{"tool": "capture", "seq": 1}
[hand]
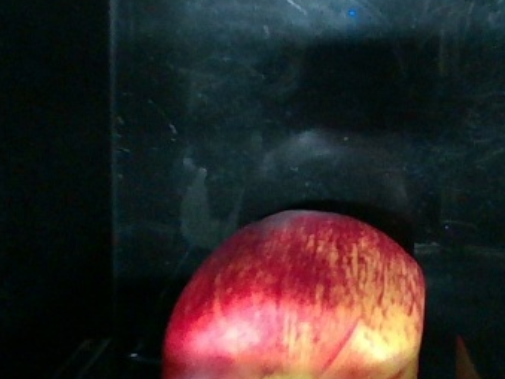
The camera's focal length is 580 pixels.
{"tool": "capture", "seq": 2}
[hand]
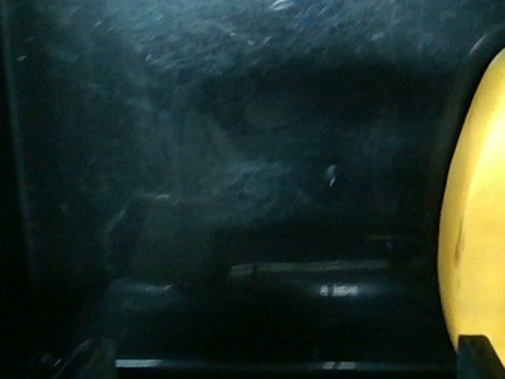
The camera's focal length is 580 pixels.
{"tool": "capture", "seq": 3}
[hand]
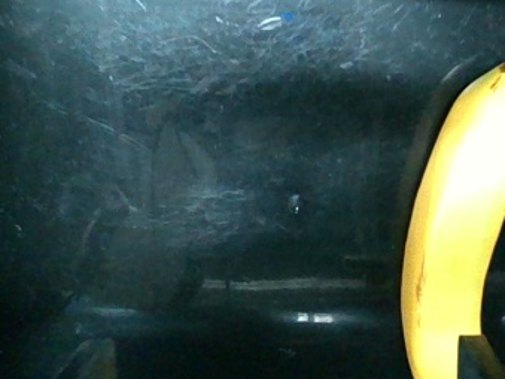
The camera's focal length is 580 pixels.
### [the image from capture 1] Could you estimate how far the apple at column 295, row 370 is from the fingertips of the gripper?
around 4 centimetres

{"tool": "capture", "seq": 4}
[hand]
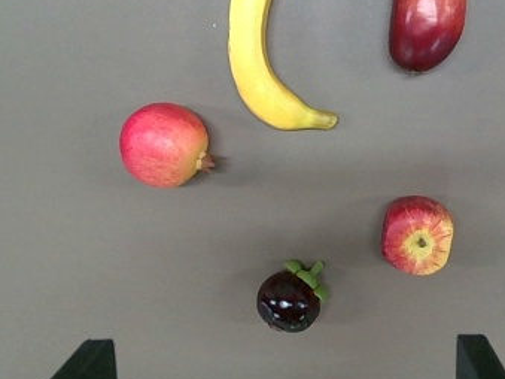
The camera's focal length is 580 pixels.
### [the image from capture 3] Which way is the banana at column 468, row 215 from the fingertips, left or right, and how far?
right by 7 centimetres

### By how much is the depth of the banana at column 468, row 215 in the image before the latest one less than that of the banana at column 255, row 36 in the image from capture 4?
28 centimetres

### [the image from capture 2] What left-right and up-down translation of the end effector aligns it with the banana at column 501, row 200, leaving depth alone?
right by 9 centimetres; up by 3 centimetres

